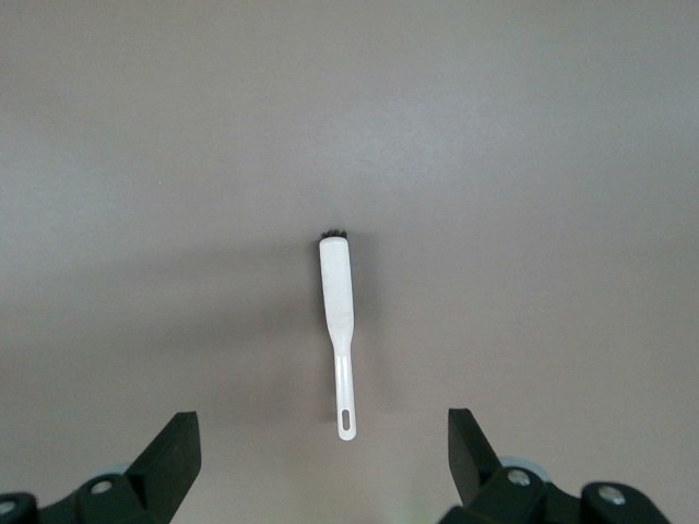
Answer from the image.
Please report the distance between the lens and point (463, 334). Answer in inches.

25.1 in

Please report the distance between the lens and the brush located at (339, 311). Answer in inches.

23.1 in

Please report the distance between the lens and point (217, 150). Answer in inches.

23.0 in

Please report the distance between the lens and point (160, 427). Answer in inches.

26.0 in

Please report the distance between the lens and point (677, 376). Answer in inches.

25.7 in

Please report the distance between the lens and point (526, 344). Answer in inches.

25.3 in

